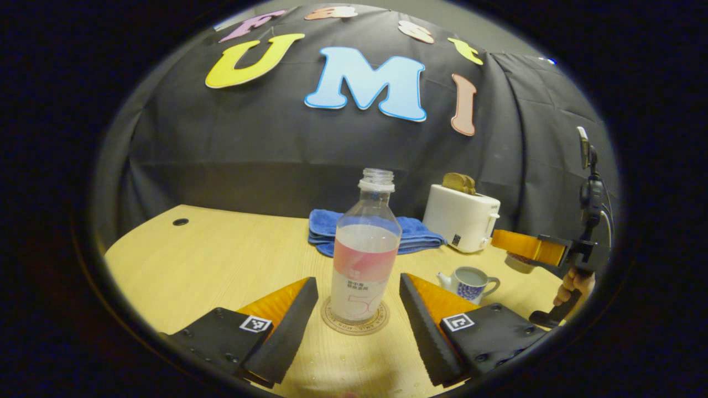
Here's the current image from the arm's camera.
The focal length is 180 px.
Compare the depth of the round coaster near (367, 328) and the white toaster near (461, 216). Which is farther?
The white toaster sits farther back.

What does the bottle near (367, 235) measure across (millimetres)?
55 mm, roughly.

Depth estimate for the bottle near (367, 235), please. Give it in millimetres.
136 mm from the camera.

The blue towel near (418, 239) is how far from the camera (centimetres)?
Maybe 41.7 cm.

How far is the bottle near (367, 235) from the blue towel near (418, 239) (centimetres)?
Estimated: 32.9 cm.

